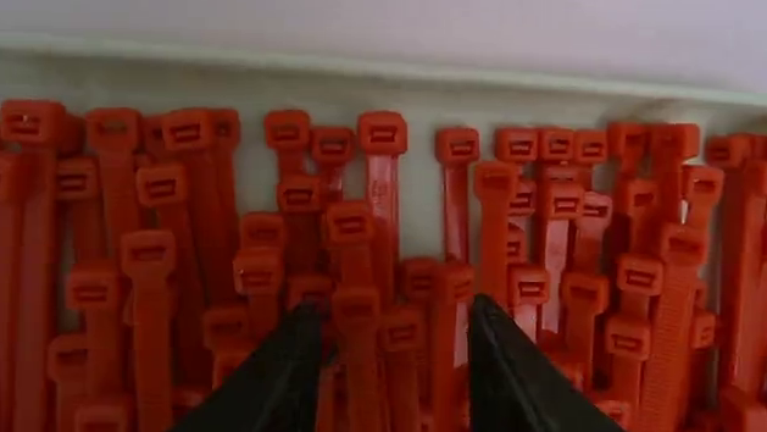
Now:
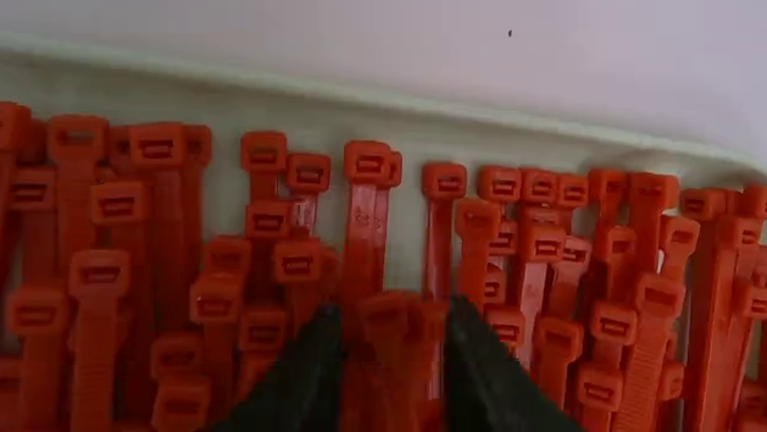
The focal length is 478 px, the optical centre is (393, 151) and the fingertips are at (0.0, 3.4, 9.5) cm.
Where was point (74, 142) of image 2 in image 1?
[111, 132]
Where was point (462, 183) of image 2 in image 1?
[475, 146]
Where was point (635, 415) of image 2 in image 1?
[666, 363]
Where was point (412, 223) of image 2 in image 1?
[429, 189]
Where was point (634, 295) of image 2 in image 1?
[659, 247]
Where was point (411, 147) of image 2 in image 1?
[424, 113]
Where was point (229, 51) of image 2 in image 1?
[246, 36]
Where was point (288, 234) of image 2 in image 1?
[319, 206]
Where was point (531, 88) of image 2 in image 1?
[542, 47]
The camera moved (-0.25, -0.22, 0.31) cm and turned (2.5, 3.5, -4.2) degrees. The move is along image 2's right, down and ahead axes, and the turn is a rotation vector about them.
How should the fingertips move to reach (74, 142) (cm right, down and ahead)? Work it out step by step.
Same point in image 1: (111, 132)
Lens distortion: small
Corrected for the turn = (111, 132) rotated by (-2.5, -3.5, 4.2) degrees = (72, 130)
Disparity in y = 130 − 142 = -12 px
Pixels from centre = 130 − 151 = -21 px
Depth = (focal length × move down − pixels from centre × move ahead) / disparity = (478 × (-0.22) − (-21) × 0.31) / (-12) = (-105.16 − (-6.51)) / (-12) = -98.65 / (-12) = 8.2 cm
Right of the camera = (x − centre x) × depth / focal length = (74 − 393) × 8.2 / 478 = -5.5 cm
Down from the camera = (y − centre y) × depth / focal length = (142 − 151) × 8.2 / 478 = -0.2 cm
Offset = (right, down, depth) − fingertips = (-5.5, -0.2, 8.2) − (0.0, 3.4, 9.5) = (-5.5, -3.6, -1.3) cm
Between the fingers? no
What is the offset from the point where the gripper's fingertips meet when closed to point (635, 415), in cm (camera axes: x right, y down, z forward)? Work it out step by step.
Same point in image 1: (666, 363)
Lens distortion: small
Corrected for the turn = (666, 363) rotated by (-2.5, -3.5, 4.2) degrees = (617, 400)
Disparity in x = 617 − 635 = -18 px
Pixels from centre = 617 − 393 = 224 px
Depth = (focal length × move right − pixels from centre × move ahead) / disparity = (478 × (-0.25) − 224 × 0.31) / (-18) = (-119.5 − 69.44) / (-18) = -188.94 / (-18) = 10.5 cm
Right of the camera = (x − centre x) × depth / focal length = (635 − 393) × 10.5 / 478 = 5.3 cm
Down from the camera = (y − centre y) × depth / focal length = (415 − 151) × 10.5 / 478 = 5.8 cm
Offset = (right, down, depth) − fingertips = (5.3, 5.8, 10.5) − (0.0, 3.4, 9.5) = (5.3, 2.4, 1.0) cm
Between the fingers? no
